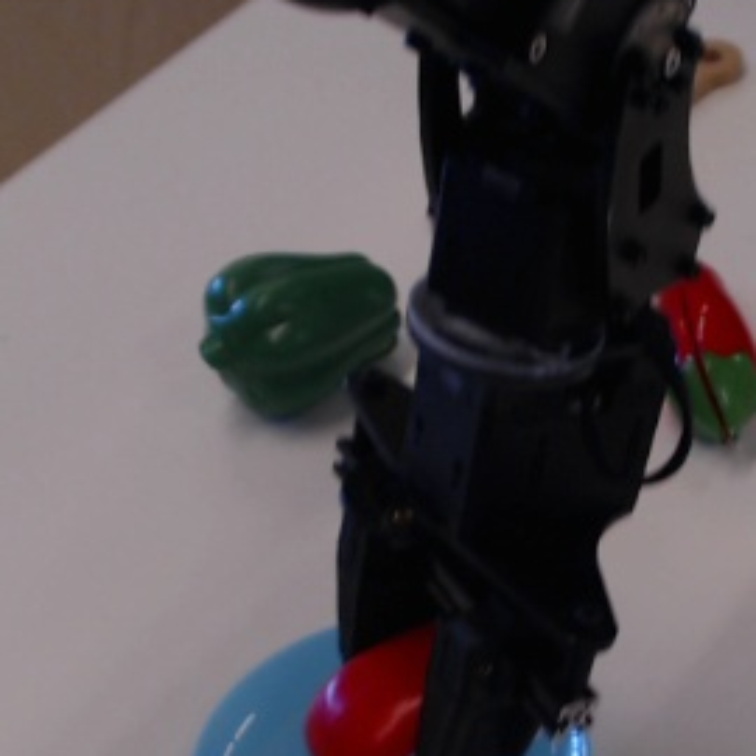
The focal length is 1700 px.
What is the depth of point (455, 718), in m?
0.369
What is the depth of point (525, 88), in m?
0.277
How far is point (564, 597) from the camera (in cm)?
34.9
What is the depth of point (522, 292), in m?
0.322
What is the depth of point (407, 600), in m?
0.407
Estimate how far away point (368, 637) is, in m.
0.408
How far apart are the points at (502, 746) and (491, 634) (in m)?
0.047
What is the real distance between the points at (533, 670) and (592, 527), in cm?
3.5
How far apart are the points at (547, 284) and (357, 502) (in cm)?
8.9
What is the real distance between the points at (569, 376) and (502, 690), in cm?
7.3
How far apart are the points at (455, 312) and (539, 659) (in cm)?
7.5
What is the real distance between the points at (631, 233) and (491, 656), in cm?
9.3
